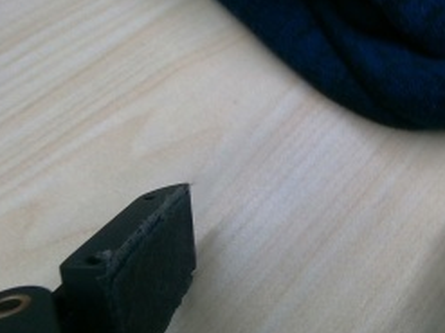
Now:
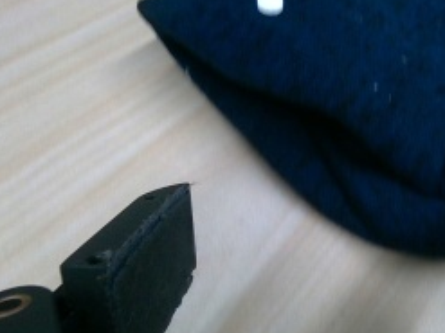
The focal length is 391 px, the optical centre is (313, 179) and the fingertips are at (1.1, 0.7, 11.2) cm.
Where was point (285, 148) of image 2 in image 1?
[282, 23]
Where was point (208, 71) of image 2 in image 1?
out of view
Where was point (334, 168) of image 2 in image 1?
[335, 38]
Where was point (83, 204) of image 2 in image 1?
[67, 87]
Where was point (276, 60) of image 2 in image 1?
out of view
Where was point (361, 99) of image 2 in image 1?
out of view
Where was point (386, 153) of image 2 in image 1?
[392, 6]
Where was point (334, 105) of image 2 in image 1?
out of view
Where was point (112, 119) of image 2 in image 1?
[99, 6]
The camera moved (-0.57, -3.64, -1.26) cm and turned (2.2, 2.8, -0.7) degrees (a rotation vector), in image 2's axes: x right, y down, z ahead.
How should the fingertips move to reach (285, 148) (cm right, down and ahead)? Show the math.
Match in image 1: (282, 23)
Lens distortion: small
Corrected for the turn = (282, 23) rotated by (-2.2, -2.8, 0.7) degrees = (265, 39)
Disparity in y = 39 − 148 = -109 px
Pixels from centre = 39 − 179 = -140 px
Depth = (focal length × move down − pixels from centre × move ahead) ÷ disparity = (391 × (-3.64) − (-140) × (-1.26)) ÷ (-109) = (-1423.24 − 176.4) ÷ (-109) = -1599.64 ÷ (-109) = 14.7 cm
Right of the camera = (x − centre x) × depth ÷ focal length = (285 − 313) × 14.7 ÷ 391 = -1.1 cm
Down from the camera = (y − centre y) × depth ÷ focal length = (148 − 179) × 14.7 ÷ 391 = -1.2 cm
Offset = (right, down, depth) − fingertips = (-1.1, -1.2, 14.7) − (1.1, 0.7, 11.2) = (-2.2, -1.9, 3.5) cm
Is that point where the fingertips would close? no
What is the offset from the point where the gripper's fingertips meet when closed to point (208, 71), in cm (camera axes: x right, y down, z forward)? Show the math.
Match in image 1: out of view, so can't triangulate
Depth ≈ 15.9 cm
Right of the camera = (x − centre x) × depth ÷ focal length = (208 − 313) × 15.9 ÷ 391 = -4.3 cm
Down from the camera = (y − centre y) × depth ÷ focal length = (71 − 179) × 15.9 ÷ 391 = -4.4 cm
Offset = (right, down, depth) − fingertips = (-4.3, -4.4, 15.9) − (1.1, 0.7, 11.2) = (-5.4, -5.1, 4.7) cm
Is that point where the fingertips would close? no
